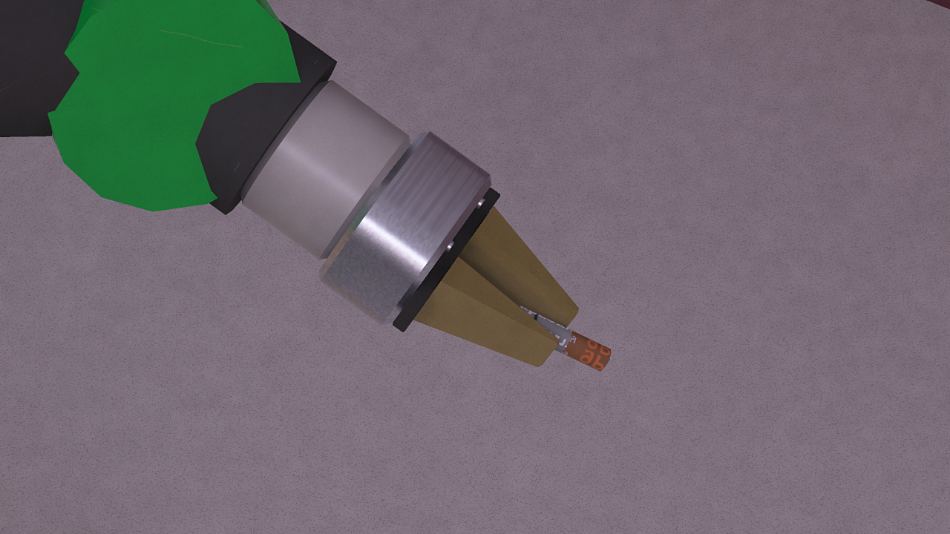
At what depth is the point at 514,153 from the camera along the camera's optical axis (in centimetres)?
304.5

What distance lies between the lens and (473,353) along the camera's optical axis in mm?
2677

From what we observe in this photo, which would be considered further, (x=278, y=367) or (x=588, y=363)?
(x=278, y=367)

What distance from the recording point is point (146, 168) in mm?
1092

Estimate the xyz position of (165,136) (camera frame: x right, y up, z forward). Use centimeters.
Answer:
(-12.4, 5.3, 108.8)

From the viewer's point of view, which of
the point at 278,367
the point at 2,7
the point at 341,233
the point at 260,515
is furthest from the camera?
the point at 278,367

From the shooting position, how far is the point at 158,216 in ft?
9.499

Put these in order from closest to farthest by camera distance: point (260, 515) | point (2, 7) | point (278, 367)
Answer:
point (2, 7), point (260, 515), point (278, 367)

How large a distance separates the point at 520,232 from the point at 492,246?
5.773ft

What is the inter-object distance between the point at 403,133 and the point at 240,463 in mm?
1410

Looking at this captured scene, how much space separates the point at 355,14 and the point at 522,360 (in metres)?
2.261

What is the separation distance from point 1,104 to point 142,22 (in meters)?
0.063

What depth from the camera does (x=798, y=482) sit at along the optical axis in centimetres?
250.1

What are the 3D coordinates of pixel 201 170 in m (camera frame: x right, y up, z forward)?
(-0.111, 0.039, 1.101)

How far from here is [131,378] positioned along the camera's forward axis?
2.617 meters

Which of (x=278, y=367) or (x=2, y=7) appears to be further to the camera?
(x=278, y=367)

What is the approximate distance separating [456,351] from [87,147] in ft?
5.287

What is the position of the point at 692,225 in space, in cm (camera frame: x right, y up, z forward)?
(23.5, 4.4, 291.4)

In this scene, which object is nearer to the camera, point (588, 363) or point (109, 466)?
point (588, 363)

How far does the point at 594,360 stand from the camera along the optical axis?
1.129m

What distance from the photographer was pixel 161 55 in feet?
3.509

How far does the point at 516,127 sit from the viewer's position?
3100mm

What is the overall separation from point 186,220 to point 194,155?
180.3 cm
